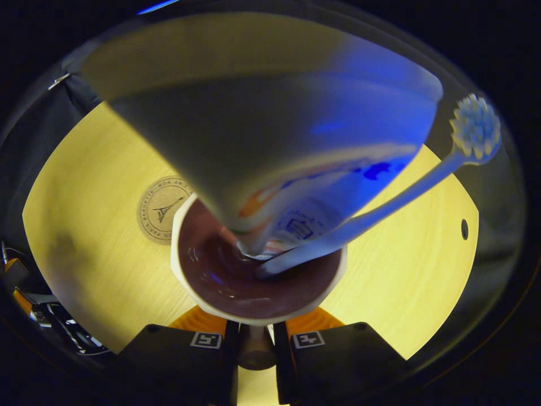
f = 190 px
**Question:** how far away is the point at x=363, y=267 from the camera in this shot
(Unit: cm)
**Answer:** ~18.8 cm

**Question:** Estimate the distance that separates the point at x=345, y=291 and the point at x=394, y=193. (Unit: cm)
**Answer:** ~17.1 cm

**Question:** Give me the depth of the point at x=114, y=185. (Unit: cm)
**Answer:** ~19.3 cm

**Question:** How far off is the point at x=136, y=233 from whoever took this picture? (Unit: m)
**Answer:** ~0.176 m

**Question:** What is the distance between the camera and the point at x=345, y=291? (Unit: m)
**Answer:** ~0.176 m

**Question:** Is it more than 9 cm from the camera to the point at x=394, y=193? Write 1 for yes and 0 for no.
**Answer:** 1

